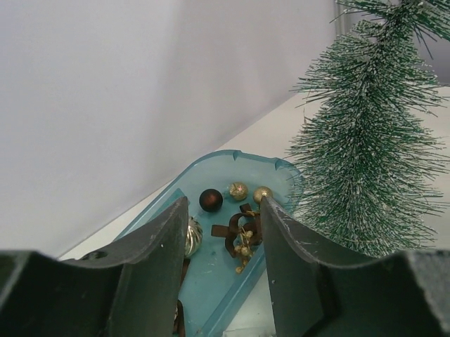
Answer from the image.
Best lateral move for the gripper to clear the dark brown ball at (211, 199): right.
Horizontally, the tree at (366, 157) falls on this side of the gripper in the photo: right
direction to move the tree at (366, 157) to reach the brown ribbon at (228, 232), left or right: left
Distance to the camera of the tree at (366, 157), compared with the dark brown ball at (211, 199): closer.
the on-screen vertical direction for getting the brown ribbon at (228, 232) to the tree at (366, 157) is up
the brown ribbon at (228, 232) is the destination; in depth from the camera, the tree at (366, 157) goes farther
